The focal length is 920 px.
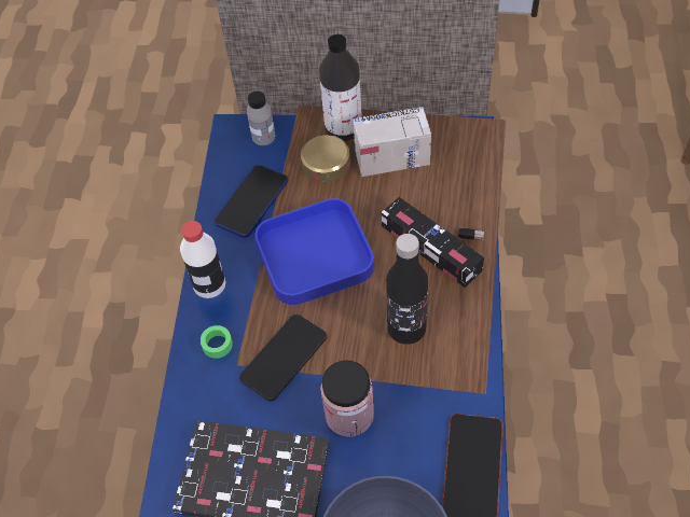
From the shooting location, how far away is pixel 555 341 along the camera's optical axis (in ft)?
7.90

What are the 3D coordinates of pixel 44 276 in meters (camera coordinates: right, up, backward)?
(-0.850, -0.050, -2.605)

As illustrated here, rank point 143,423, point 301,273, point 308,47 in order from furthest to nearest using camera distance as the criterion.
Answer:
point 143,423 > point 308,47 > point 301,273

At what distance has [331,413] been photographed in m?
1.29

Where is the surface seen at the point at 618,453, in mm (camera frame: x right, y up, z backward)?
(656, -470, -2232)

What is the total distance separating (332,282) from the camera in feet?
4.78

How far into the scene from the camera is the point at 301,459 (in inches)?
51.47

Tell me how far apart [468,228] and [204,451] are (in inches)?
21.87

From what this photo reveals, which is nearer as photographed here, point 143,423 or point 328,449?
point 328,449

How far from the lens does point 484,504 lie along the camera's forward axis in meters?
1.27

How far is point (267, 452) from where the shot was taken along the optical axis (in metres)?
1.31

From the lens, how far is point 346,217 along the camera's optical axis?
61.36 inches

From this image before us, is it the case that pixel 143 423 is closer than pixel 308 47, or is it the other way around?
pixel 308 47

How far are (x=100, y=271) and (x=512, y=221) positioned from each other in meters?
1.17

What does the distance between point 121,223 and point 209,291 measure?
4.300 ft

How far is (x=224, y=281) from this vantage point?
58.78 inches

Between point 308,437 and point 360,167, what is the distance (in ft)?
1.64
